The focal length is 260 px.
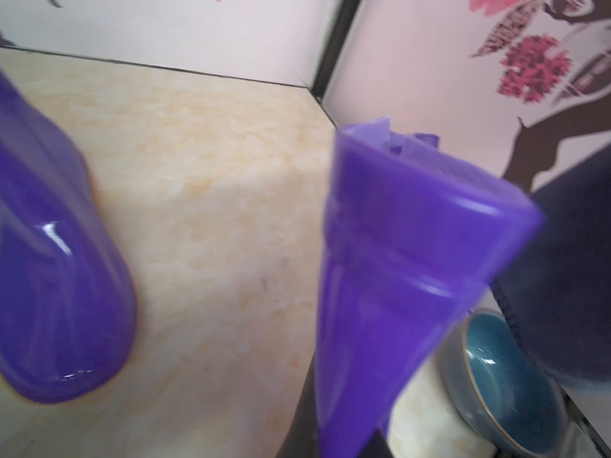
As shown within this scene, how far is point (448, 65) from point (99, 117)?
550 mm

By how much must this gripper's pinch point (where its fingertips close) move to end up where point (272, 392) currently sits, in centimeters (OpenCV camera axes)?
(-3.9, 10.1, 16.0)

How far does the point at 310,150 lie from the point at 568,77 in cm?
39.1

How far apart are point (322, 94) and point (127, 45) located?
437 millimetres

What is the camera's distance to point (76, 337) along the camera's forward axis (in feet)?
0.666

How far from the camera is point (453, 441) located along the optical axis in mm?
283

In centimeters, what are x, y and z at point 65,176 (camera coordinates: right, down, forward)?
(-20.2, -4.2, 23.5)

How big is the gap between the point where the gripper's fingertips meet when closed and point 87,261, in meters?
0.214

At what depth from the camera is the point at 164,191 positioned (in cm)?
34.1

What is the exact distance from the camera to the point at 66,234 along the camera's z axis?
20.6 centimetres

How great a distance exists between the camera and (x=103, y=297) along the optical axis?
218 mm

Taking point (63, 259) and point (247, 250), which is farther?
point (247, 250)

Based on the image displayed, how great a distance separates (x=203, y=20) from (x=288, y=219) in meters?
0.429

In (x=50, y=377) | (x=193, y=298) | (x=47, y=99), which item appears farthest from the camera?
(x=47, y=99)

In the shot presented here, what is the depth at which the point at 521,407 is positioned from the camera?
0.983 feet

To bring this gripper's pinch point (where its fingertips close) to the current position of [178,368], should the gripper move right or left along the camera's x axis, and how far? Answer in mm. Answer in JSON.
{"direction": "left", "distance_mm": 121}

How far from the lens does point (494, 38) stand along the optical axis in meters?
0.358

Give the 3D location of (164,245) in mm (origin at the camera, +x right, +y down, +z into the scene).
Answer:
(-156, 16, 303)

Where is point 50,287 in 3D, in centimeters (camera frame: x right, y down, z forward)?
(-17.9, 3.9, 20.1)

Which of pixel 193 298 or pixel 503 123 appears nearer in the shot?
pixel 193 298

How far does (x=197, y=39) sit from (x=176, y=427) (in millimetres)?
606

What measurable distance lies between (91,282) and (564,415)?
0.482 meters

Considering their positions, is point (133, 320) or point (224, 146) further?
point (224, 146)

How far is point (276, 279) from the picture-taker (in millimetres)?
324

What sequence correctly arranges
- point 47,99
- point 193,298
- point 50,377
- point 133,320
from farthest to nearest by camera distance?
point 47,99 → point 193,298 → point 133,320 → point 50,377

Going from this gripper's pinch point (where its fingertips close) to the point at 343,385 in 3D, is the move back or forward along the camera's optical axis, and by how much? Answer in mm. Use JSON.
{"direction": "back", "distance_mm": 32}

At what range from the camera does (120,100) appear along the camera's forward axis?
407 millimetres
